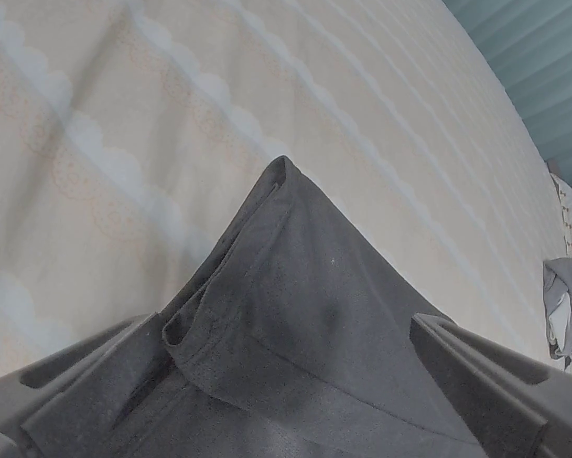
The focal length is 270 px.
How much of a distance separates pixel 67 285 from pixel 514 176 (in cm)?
74.0

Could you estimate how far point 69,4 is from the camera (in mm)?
102

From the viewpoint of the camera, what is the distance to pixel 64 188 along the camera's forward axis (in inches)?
3.90

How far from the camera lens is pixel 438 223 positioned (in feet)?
0.829

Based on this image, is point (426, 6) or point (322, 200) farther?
point (426, 6)

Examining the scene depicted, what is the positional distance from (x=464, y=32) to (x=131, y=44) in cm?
117.5

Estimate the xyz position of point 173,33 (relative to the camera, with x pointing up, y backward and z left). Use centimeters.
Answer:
(12.4, -14.1, 7.4)

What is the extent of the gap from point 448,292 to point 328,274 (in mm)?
169

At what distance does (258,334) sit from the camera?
0.117 m

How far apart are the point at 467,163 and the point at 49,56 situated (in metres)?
0.455

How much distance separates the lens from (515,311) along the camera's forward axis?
34.0cm

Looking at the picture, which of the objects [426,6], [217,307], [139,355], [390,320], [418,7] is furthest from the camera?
[426,6]

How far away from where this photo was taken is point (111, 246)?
108 millimetres

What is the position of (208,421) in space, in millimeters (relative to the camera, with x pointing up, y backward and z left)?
(-82, -102, 32)

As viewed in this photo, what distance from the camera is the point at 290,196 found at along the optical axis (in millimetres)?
141

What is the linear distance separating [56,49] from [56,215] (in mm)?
92

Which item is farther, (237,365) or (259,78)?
(259,78)

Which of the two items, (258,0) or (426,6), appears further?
(426,6)

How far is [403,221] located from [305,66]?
0.154 m

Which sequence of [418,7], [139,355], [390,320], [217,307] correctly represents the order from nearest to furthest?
[139,355]
[217,307]
[390,320]
[418,7]

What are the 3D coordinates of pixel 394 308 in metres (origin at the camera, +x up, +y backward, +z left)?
(-0.054, -0.175, -0.072)

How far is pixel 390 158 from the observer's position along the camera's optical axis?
0.232 m

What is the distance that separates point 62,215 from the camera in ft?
0.320
